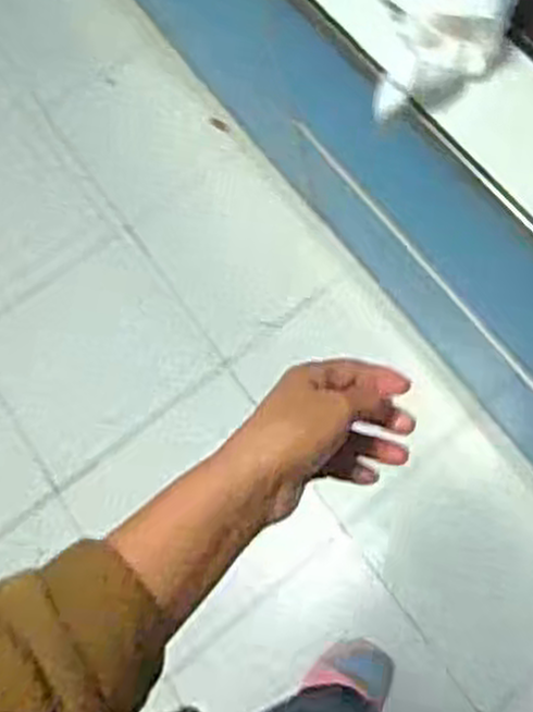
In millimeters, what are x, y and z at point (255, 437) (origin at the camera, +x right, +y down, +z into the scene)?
(-4, 38, 444)

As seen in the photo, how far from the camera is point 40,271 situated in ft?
4.934

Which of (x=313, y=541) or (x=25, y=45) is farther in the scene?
(x=25, y=45)

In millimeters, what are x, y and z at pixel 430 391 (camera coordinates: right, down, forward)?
(248, 49, 1282)

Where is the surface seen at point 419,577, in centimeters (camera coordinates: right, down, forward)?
(22.2, 30.3, 126.5)

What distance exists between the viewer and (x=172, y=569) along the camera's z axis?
0.412 m

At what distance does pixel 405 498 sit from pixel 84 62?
0.954 m

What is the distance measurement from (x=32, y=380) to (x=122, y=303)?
18.4cm

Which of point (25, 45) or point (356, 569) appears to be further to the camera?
point (25, 45)

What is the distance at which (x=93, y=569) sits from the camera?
399mm

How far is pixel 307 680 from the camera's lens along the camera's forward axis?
125.6cm

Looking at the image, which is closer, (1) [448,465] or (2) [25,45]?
(1) [448,465]

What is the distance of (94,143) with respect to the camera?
1.525 metres

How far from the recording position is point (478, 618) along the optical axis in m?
1.231

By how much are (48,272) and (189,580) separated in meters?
1.159

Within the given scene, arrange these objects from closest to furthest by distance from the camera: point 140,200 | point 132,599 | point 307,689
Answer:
point 132,599 < point 307,689 < point 140,200

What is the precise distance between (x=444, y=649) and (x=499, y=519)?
0.605 ft

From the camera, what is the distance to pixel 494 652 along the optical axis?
1216mm

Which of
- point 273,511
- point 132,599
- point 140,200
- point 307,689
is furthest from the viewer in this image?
point 140,200

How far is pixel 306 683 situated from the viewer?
4.119 feet

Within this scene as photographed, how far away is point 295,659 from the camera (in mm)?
1266

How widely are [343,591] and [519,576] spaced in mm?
247

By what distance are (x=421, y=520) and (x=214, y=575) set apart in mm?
886
